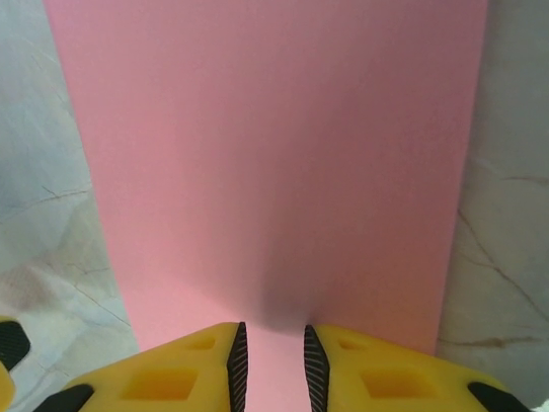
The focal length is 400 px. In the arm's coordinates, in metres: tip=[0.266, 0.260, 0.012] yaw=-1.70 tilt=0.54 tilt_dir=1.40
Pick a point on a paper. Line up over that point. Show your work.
Paper: at (278, 131)
Going straight down, the gripper lands at: (285, 331)
Error right in the picture ≈ 0.000 m
Error up in the picture ≈ 0.049 m
Picture right, in the arm's axes = (cos(yaw), sin(yaw)) = (cos(-1.70), sin(-1.70)) = (-0.129, -0.992)
Picture up, in the arm's axes = (-sin(yaw), cos(yaw)) = (0.992, -0.129)
Move = error right × picture right + error up × picture up = 0.000 × (-0.129, -0.992) + 0.049 × (0.992, -0.129) = (0.049, -0.006) m
Target = tip + move = (0.266, 0.260) + (0.049, -0.006) = (0.315, 0.254) m
Distance to move = √(0.049² + (-0.006)²) = 0.049 m
Lined up before moving (within 0.02 m)? 0.049 ≥ 0.02, so no
